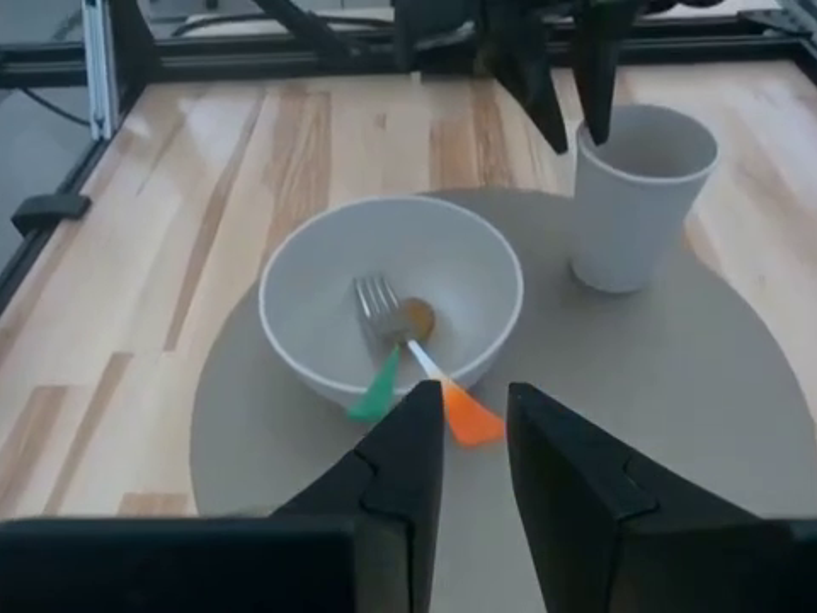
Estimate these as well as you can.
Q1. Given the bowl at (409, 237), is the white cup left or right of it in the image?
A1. Right

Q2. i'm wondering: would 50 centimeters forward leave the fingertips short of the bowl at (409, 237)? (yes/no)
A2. No

